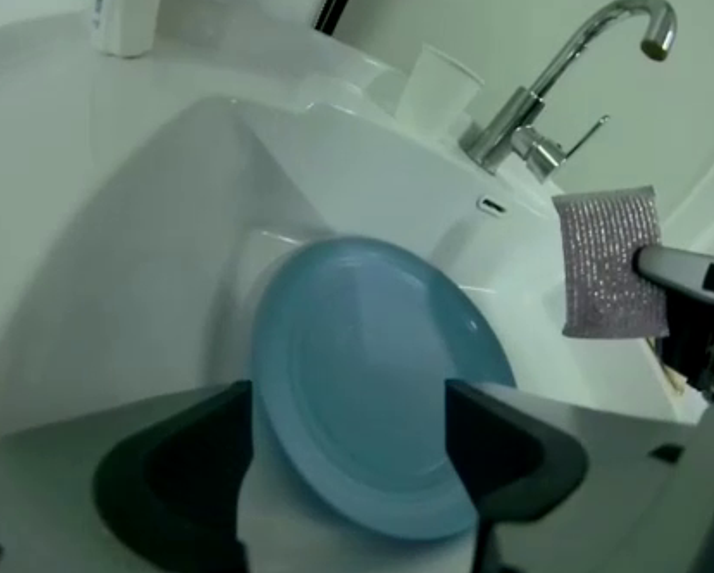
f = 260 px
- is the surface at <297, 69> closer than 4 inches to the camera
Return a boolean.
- false
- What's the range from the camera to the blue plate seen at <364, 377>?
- Somewhere near 8.0 inches.
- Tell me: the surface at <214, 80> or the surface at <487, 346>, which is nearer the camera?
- The surface at <214, 80> is nearer the lens.
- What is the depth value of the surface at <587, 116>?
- The surface at <587, 116> sits about 16.0 inches away.
